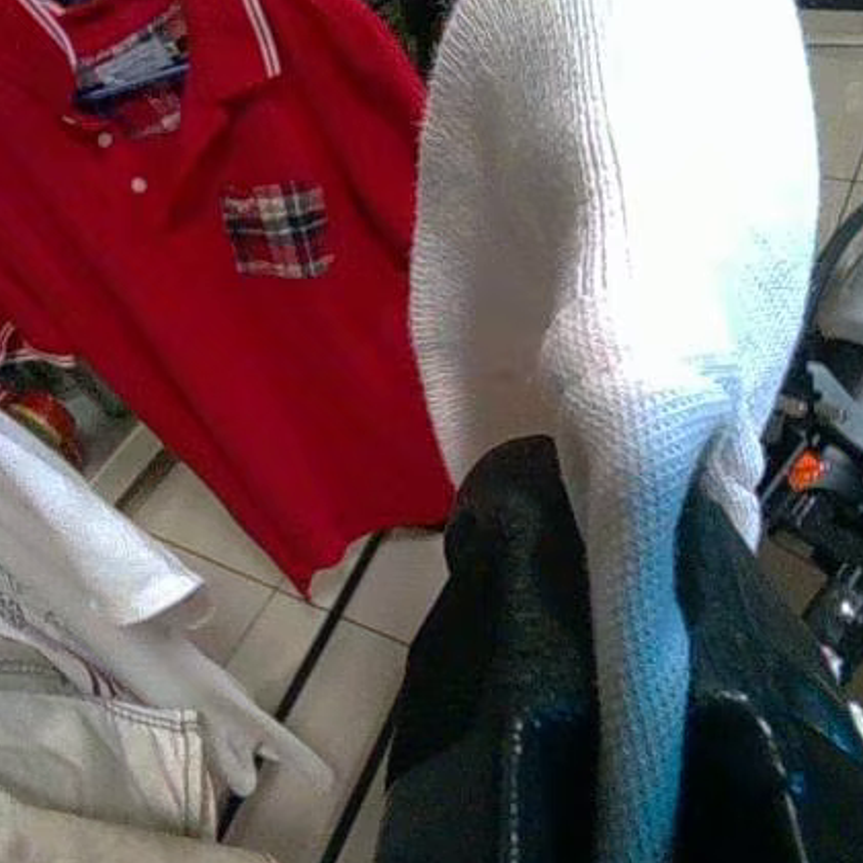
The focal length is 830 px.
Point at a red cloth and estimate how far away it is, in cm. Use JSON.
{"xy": [60, 236], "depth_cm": 61.9}
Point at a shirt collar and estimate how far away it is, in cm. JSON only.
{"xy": [13, 25], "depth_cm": 52.6}
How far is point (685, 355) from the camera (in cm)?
6.6
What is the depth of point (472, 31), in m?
0.088
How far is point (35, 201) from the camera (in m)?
0.599
